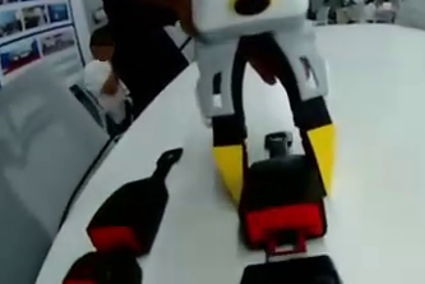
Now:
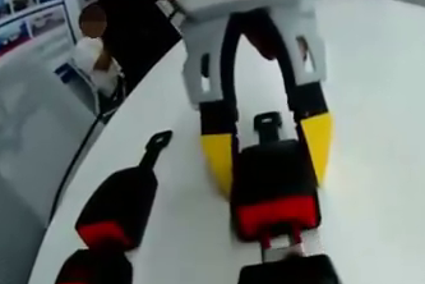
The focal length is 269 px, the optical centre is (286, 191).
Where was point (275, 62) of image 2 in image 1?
[278, 85]
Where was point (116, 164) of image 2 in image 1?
[129, 175]
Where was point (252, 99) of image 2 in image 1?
[260, 121]
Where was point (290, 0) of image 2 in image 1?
[293, 23]
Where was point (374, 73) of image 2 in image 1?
[376, 94]
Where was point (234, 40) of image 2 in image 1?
[242, 63]
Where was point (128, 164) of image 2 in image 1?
[140, 175]
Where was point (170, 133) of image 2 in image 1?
[180, 150]
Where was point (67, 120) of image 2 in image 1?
[80, 135]
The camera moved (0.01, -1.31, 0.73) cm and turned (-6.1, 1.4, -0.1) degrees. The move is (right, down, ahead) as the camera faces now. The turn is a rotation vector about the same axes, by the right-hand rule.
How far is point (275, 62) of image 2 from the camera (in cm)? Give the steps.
Same point in image 1: (278, 85)
Lens distortion: too large to triangulate
Estimated depth ≈ 40.5 cm
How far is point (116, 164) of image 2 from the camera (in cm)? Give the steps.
Same point in image 1: (129, 175)
Lens distortion: too large to triangulate
Estimated depth ≈ 25.1 cm
